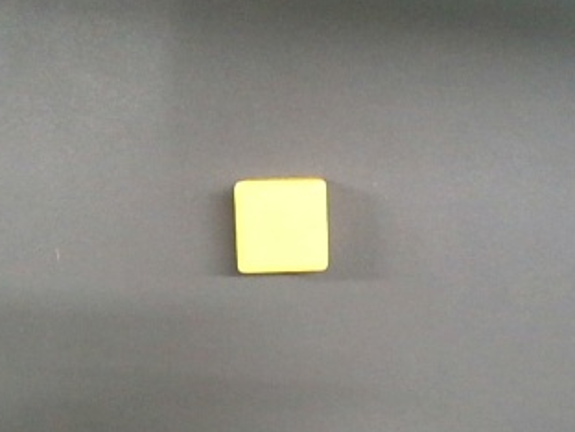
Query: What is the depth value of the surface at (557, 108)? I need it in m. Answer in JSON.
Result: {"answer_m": 0.430}
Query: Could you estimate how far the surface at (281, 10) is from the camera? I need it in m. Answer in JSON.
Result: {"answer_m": 0.429}
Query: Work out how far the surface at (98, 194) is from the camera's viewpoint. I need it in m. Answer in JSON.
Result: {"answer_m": 0.439}
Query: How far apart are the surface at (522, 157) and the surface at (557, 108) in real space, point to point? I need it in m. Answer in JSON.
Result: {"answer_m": 0.035}
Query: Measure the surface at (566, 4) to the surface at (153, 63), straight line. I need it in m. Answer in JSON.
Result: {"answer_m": 0.245}
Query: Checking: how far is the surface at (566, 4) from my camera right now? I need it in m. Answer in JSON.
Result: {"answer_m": 0.426}
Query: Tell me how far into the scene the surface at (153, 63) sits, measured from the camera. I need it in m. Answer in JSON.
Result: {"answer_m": 0.433}
